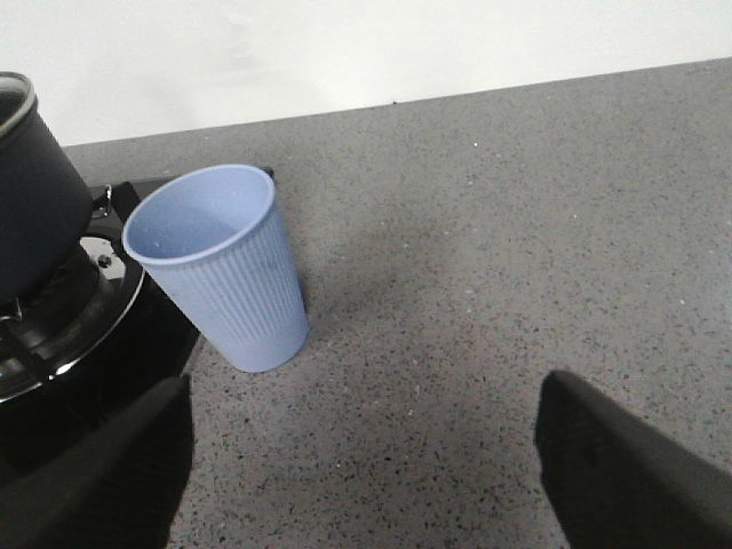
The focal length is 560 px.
Q1. What's the range from the camera to the metal-rimmed lid located at (14, 85)?
A1. 363 mm.

Q2. 200 mm of clearance, enough for the light blue ribbed cup?
A2. Yes.

Q3. Tell me the actual length of the light blue ribbed cup.
A3. 120 mm.

